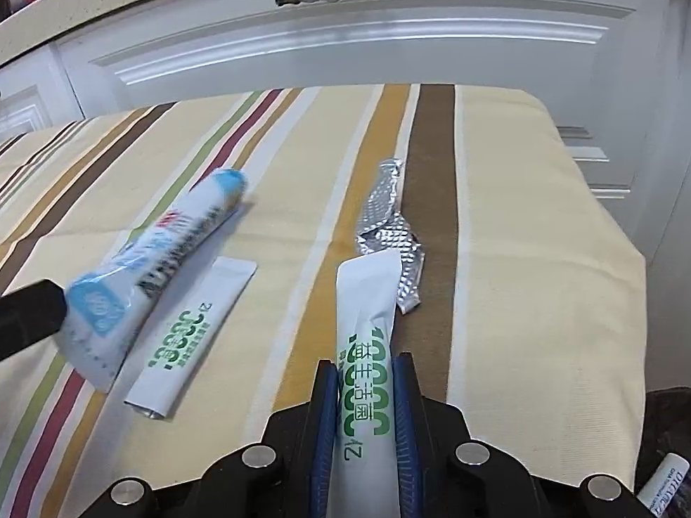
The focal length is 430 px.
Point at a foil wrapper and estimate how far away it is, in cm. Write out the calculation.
Pixel: (383, 227)
Opposite edges: (356, 245), (412, 232)
Apparent span = √((412 − 356)² + (245 − 232)²) = 57 px
Real span ≈ 2.6 cm
Distance from the camera = focal length × real span ÷ apparent span = 430 × 2.6 ÷ 57 = 19.6 cm
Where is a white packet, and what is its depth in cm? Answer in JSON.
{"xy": [363, 512], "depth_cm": 9.5}
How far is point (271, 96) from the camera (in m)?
0.373
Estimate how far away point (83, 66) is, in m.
0.445
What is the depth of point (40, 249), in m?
0.248
